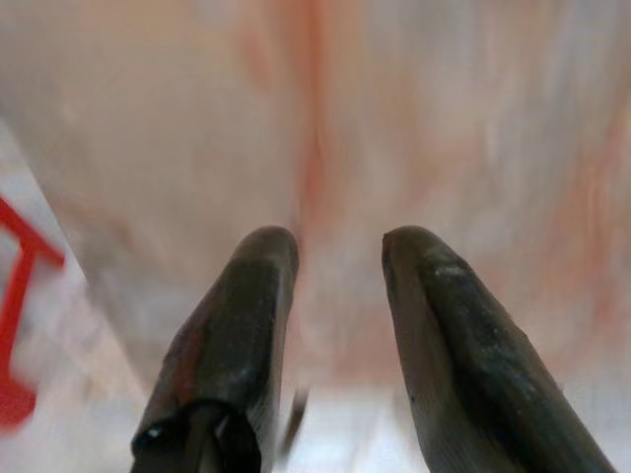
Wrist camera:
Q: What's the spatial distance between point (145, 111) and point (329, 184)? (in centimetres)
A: approximately 10 centimetres
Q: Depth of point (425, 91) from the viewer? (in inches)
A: approximately 7 inches
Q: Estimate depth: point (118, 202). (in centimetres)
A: approximately 22 centimetres
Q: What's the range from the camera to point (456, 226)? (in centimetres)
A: approximately 25 centimetres
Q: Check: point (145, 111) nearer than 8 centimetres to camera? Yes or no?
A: no
